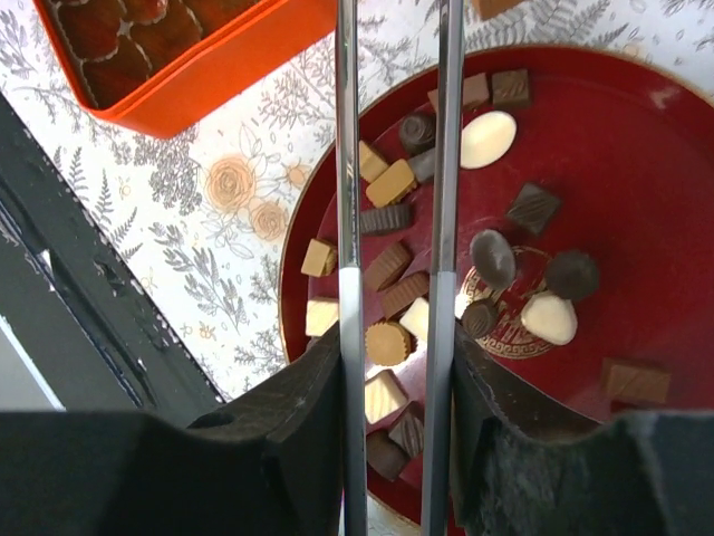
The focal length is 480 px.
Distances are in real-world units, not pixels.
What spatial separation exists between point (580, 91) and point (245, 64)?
0.704 feet

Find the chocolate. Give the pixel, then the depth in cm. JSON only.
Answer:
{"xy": [486, 139], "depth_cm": 28.2}

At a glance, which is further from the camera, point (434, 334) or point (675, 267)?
point (675, 267)

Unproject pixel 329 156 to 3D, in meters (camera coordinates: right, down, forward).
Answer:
(-0.017, -0.070, 0.308)

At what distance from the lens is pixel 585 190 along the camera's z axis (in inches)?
11.05

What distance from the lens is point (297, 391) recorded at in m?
0.091

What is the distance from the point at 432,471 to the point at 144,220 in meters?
0.339

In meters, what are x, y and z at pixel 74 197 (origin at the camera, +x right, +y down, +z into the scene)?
(-0.225, -0.057, 0.406)

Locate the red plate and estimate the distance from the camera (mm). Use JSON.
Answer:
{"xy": [704, 223], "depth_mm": 261}

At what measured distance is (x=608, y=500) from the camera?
3.5cm

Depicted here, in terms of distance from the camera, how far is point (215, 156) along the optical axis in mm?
364

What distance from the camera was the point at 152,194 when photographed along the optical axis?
0.382 meters

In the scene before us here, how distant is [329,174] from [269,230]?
6.6 cm

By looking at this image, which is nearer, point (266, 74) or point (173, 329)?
point (266, 74)

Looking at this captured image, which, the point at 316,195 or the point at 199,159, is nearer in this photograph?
the point at 316,195

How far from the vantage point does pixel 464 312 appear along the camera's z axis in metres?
0.292

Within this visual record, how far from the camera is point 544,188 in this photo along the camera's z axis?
0.943 ft

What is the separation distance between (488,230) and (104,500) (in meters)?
0.270

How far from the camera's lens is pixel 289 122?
0.345 m
